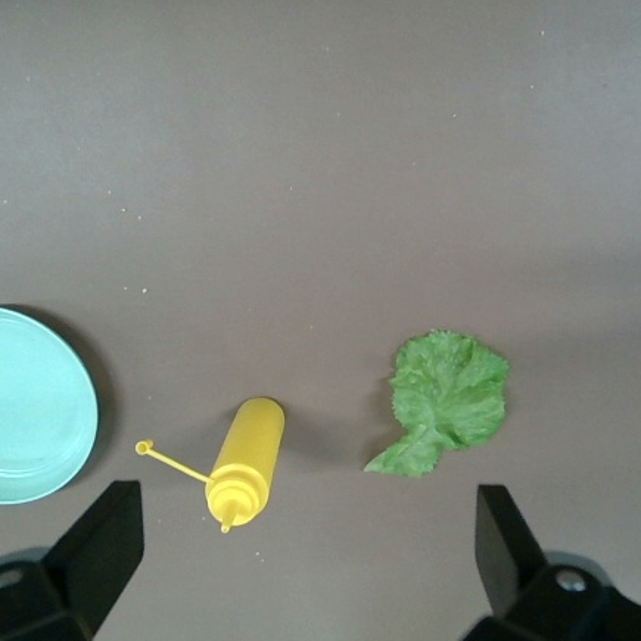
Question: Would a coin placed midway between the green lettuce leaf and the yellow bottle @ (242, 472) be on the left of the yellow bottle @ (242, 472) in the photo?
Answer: No.

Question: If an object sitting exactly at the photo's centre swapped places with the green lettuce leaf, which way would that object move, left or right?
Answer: Right.

